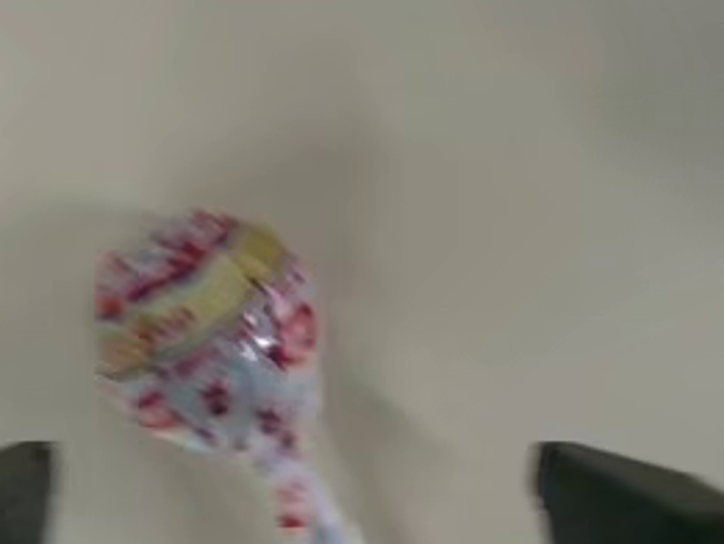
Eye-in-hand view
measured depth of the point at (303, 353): 12.0cm
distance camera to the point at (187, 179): 12.5cm
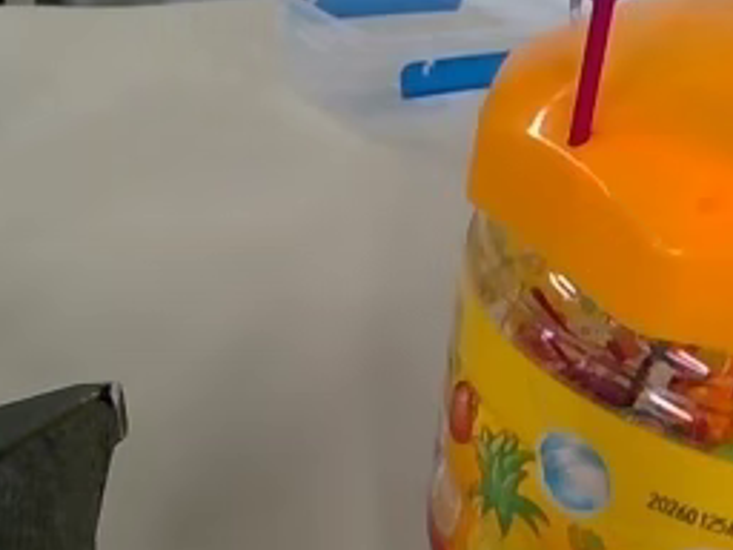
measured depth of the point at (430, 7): 82.3cm
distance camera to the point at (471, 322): 25.5cm
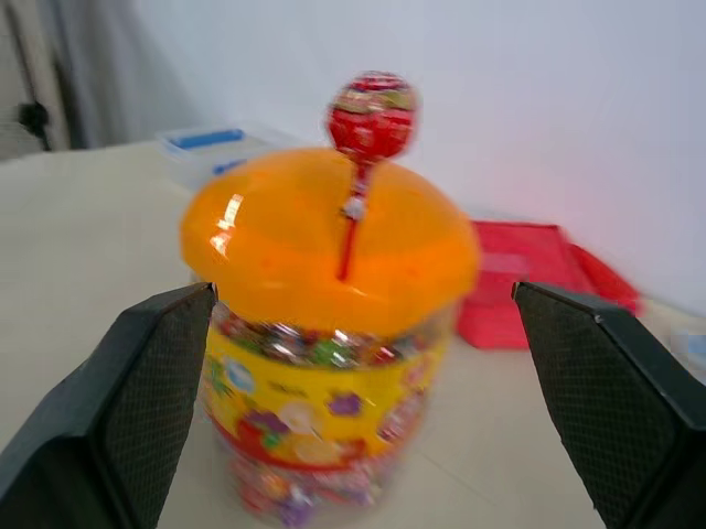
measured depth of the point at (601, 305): 7.7cm
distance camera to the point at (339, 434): 22.2cm
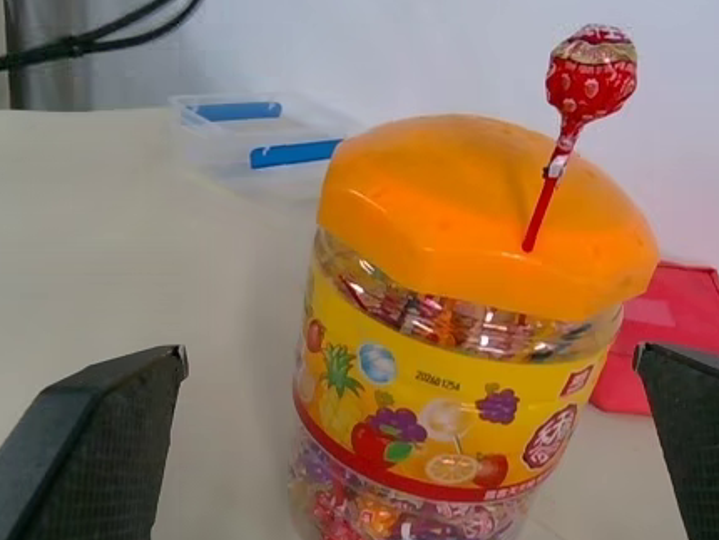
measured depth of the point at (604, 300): 23.7cm
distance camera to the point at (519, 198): 24.1cm
